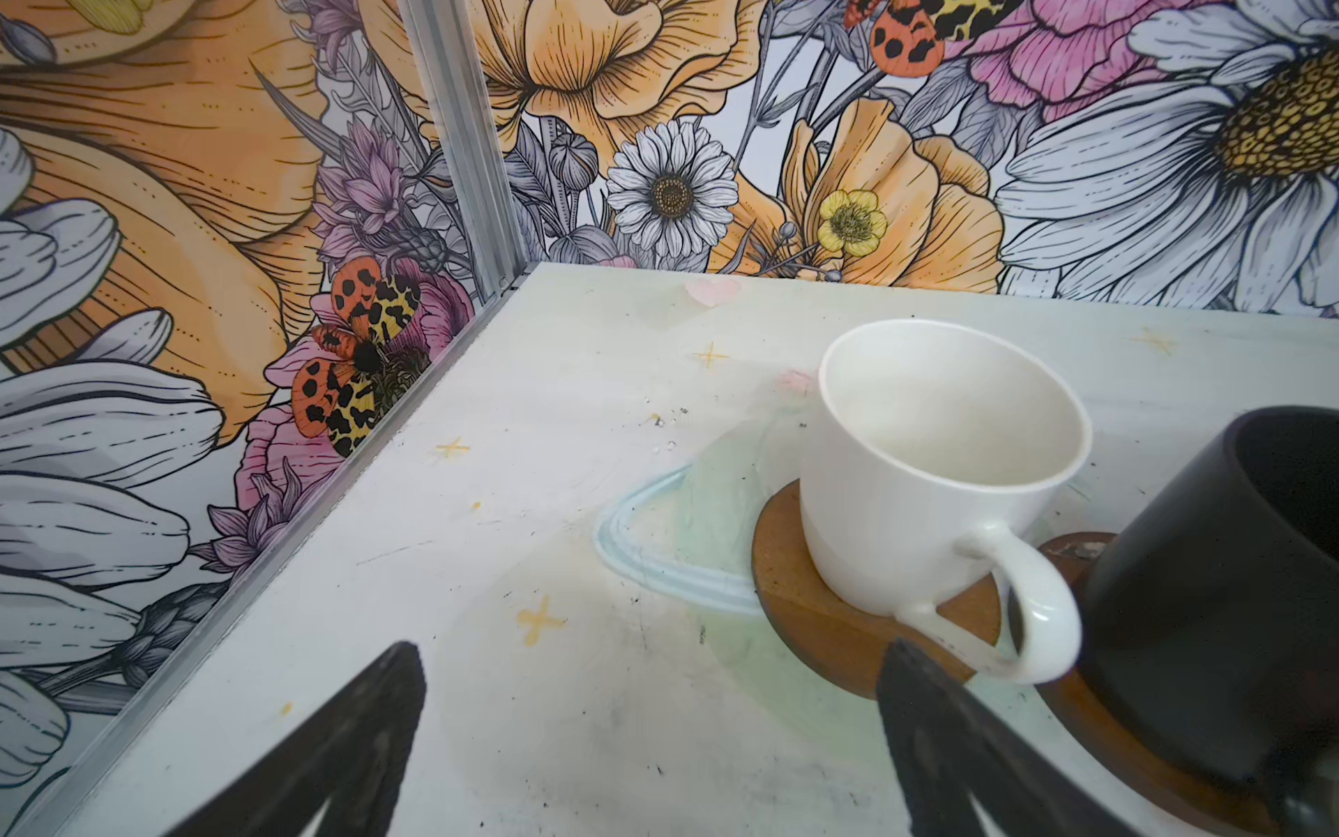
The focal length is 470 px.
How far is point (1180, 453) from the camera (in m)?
0.274
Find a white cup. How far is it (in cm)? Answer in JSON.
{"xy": [950, 431], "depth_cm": 19.3}
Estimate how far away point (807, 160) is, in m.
0.398
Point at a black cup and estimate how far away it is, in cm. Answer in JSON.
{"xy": [1211, 591], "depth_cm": 14.0}
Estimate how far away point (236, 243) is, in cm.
27.2
